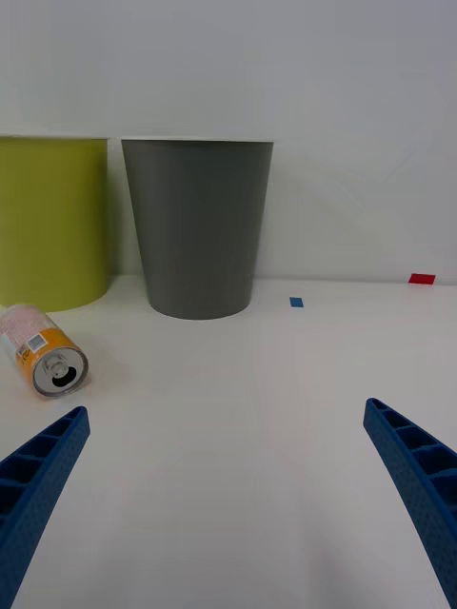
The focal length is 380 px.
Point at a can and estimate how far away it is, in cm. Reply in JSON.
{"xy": [48, 360], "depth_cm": 33.5}
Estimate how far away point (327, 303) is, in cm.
58.0
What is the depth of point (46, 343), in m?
0.341
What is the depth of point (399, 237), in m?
0.641
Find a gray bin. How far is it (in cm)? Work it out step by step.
Location: (197, 223)
Endpoints: (194, 318), (197, 141)
Size in the image = √((197 - 194)² + (318 - 141)²) = 177 px
Real size ≈ 22.3 cm
Distance = focal length · real size / size in the image = 380 · 22.3 / 177 = 47.9 cm
